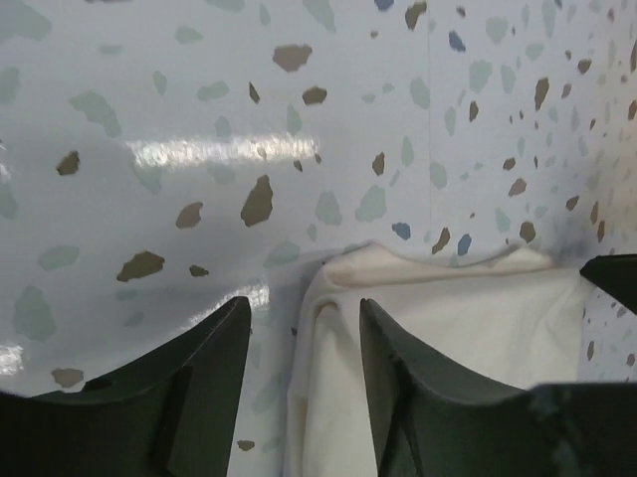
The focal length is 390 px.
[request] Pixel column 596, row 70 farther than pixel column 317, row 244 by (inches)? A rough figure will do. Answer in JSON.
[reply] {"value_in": 4}
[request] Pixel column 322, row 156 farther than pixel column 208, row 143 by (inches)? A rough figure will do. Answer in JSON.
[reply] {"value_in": 1}
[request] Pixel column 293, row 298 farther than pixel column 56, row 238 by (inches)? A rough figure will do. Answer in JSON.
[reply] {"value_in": 2}
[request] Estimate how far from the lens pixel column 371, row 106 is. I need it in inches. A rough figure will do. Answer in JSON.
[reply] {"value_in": 8}
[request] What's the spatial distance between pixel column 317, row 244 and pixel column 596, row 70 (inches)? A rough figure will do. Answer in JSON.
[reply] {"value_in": 11}
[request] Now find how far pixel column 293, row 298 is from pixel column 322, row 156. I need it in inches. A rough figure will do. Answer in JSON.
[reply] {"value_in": 3}
